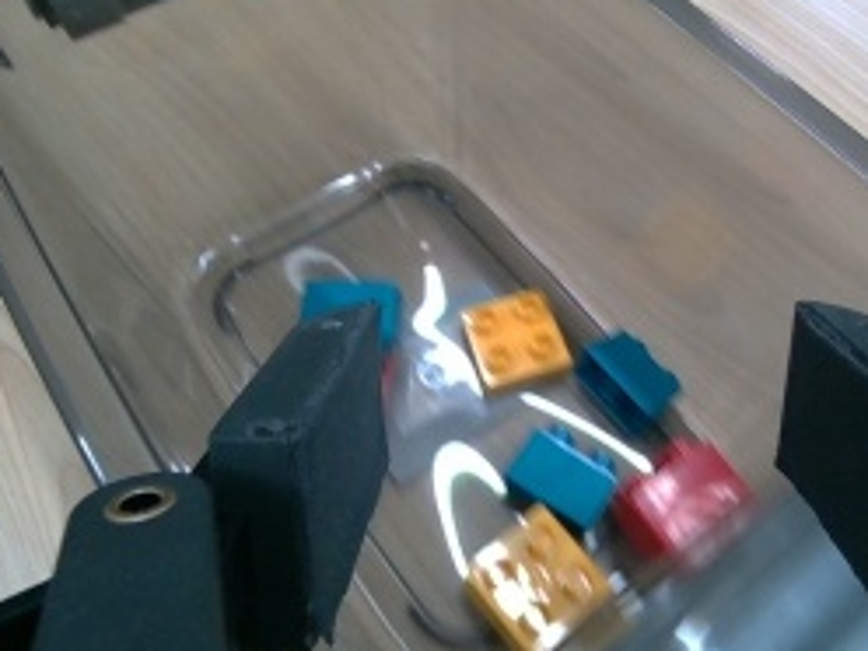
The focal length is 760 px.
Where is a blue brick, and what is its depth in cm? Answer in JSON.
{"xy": [631, 386], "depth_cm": 25.8}
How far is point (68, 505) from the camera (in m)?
0.25
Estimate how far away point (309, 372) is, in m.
0.08
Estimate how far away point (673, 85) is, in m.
0.20
